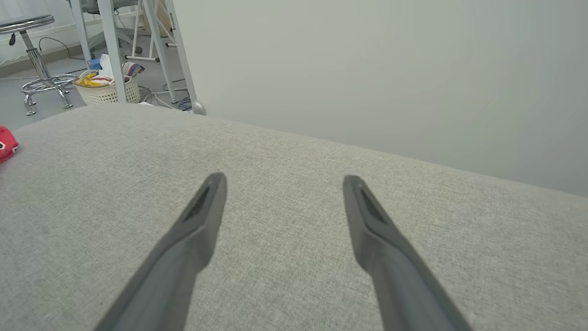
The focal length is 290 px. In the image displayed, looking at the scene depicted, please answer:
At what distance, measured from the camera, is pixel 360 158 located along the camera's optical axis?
289mm

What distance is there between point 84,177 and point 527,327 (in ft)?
1.13

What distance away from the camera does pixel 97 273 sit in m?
0.18

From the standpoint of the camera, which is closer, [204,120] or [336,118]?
[204,120]

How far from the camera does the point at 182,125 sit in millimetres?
371

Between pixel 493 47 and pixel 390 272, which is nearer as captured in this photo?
pixel 390 272

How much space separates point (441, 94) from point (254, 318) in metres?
0.42

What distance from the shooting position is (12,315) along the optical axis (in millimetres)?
157

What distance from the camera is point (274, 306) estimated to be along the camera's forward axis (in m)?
0.16

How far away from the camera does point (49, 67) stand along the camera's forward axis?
2226 millimetres

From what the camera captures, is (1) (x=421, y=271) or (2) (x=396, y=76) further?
(2) (x=396, y=76)

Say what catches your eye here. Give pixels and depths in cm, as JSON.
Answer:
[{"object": "filled basket", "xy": [104, 88], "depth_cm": 126.9}, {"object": "pale wall", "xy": [400, 31], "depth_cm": 42.2}, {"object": "round stool", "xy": [20, 24], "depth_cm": 123.5}]

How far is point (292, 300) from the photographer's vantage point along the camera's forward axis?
0.16 metres

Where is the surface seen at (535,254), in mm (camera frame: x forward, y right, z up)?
(184, 146, -54)

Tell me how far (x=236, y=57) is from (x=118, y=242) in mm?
494

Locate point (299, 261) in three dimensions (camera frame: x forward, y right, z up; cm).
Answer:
(18.1, 0.3, -5.8)

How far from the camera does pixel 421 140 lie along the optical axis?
0.50m

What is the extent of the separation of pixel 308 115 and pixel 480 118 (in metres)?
0.28
